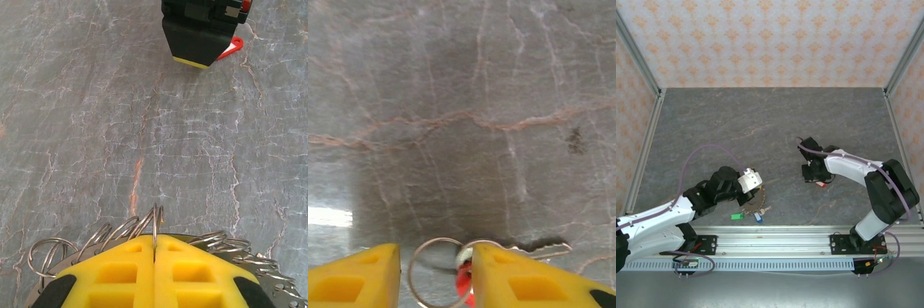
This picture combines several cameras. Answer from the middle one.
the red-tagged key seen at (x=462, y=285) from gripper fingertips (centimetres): 2.0
